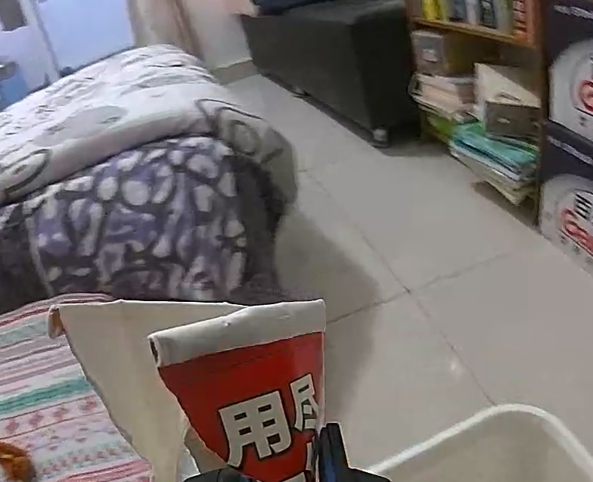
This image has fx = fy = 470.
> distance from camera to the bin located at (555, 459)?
~26 cm.
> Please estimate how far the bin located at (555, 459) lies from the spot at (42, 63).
~289 cm.
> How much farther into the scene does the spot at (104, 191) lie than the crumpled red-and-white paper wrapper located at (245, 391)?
~46 cm.
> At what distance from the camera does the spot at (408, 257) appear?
~88 cm.
